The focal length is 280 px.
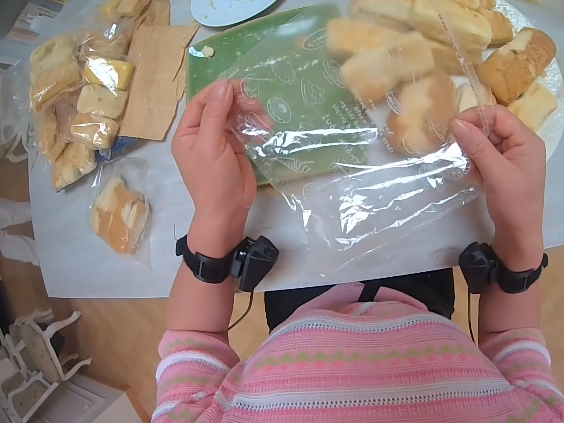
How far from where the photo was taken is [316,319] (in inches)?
9.92

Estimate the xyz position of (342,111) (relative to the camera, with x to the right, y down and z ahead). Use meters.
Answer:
(0.045, -0.080, 0.208)

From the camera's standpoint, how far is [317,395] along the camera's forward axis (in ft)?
0.58

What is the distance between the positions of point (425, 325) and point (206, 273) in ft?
0.72

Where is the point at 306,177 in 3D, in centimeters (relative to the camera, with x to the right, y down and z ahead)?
(2.0, -2.9, 23.8)

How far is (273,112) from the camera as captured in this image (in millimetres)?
218

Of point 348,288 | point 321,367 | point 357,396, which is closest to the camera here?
point 357,396

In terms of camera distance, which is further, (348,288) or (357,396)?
(348,288)

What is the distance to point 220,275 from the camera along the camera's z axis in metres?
0.29

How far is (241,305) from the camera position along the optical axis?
1.17 meters

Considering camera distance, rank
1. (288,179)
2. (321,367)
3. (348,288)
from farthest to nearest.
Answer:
(348,288)
(288,179)
(321,367)

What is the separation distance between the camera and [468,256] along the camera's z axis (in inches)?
9.21

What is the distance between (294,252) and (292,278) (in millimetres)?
36

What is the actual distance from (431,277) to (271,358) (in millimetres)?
390

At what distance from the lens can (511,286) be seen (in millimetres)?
212

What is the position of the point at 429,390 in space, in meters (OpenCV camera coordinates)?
(0.107, 0.136, 0.158)

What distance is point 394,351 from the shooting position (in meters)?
0.20

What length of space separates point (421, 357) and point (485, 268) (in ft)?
0.39

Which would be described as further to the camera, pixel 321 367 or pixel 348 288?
pixel 348 288

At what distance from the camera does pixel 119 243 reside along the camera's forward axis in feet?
1.37

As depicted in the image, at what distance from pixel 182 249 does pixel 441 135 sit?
0.27m

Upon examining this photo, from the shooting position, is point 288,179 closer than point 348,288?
Yes

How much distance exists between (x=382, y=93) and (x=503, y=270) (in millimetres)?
227
